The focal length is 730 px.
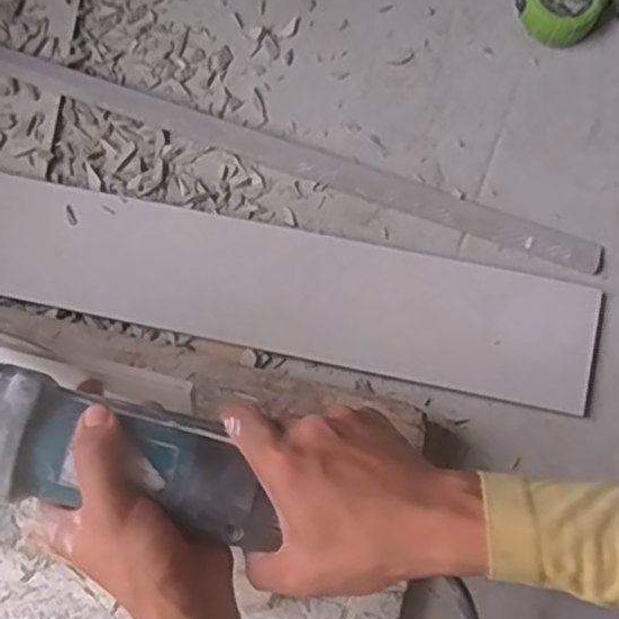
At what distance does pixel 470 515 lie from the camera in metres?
0.346

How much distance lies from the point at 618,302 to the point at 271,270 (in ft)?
0.948

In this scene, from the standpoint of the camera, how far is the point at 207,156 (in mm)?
659

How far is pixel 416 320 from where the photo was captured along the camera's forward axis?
2.002ft

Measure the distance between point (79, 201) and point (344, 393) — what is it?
0.938ft

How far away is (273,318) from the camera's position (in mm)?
607

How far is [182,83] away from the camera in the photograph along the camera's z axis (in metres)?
0.680

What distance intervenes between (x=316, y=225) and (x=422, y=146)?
0.117 m

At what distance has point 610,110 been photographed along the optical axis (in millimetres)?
669

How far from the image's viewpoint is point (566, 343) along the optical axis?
24.13 inches

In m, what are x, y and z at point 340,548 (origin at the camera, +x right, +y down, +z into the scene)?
(0.015, 0.118, 0.348)

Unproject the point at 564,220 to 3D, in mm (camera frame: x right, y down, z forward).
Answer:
(213, -72, 645)

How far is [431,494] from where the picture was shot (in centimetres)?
35.4

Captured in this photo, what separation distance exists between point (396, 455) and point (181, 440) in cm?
11.2

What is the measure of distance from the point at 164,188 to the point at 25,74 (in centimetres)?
17.0

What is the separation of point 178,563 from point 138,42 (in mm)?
512

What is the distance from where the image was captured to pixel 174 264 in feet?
2.007

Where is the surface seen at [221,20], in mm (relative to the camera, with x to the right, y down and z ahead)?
(-83, -261, 696)
